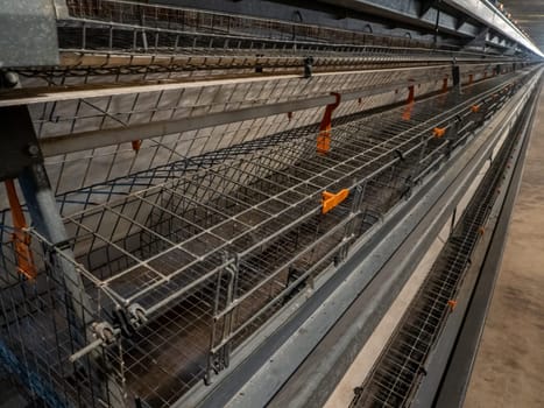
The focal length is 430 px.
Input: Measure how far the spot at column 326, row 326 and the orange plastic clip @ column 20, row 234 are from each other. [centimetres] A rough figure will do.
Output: Approx. 62 centimetres
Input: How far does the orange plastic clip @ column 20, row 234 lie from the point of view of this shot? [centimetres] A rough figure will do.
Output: Approx. 83 centimetres
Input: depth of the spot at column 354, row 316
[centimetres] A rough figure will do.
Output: Approx. 92 centimetres
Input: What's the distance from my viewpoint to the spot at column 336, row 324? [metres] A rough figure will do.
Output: Approx. 0.89 metres
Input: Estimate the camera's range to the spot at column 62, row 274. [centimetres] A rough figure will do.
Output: Approx. 69 centimetres
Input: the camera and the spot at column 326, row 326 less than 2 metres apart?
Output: Yes
